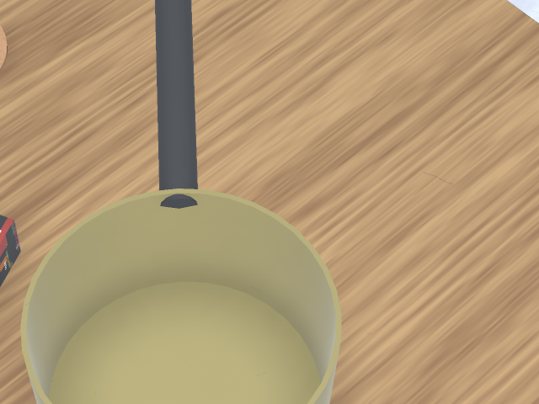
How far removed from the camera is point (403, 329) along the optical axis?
0.91 meters

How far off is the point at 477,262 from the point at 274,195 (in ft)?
0.44

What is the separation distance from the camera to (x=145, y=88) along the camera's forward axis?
100.9 centimetres

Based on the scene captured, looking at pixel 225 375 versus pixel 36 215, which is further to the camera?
pixel 36 215

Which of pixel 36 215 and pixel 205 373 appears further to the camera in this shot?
pixel 36 215

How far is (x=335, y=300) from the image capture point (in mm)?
809

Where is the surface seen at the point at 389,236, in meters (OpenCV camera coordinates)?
(0.075, 0.021, 0.947)

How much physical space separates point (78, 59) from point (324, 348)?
0.963ft

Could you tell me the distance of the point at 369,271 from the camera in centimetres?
93.2

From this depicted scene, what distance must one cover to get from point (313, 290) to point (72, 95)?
253mm

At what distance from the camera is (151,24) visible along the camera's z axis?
3.417 ft

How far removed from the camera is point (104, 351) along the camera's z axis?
89.1 cm

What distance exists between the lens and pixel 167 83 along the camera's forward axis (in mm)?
876

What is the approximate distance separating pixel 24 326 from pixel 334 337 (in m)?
0.16

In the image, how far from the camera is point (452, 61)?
102.9 centimetres

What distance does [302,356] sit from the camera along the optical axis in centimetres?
89.2

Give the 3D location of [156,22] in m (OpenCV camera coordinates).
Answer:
(-0.068, -0.107, 0.901)

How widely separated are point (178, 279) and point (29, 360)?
6.07 inches

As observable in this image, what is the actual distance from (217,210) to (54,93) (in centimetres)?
20.2

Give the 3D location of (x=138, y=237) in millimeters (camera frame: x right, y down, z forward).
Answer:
(-76, 21, 873)
